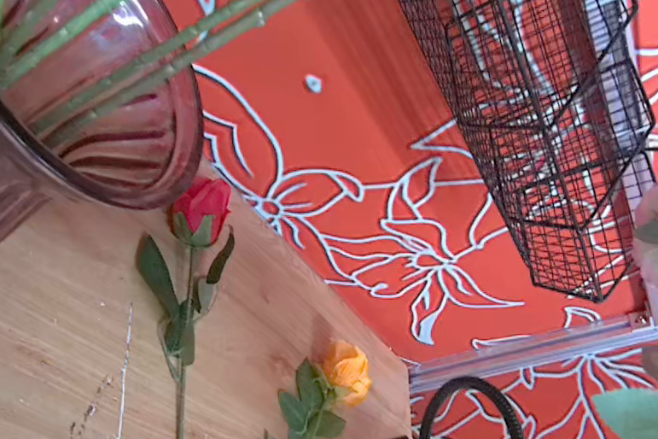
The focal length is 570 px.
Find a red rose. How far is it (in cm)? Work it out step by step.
Pixel: (203, 205)
Edge pixels: (187, 243), (211, 178)
Span in pixels = √((211 − 187)² + (243 − 178)²) = 69 px
Physical span ≈ 5.7 cm
Distance from the camera = focal length × physical span / span in pixels = 570 × 5.7 / 69 = 47.1 cm
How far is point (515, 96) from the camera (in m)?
0.542
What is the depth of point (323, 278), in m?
0.803
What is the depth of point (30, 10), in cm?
17.3
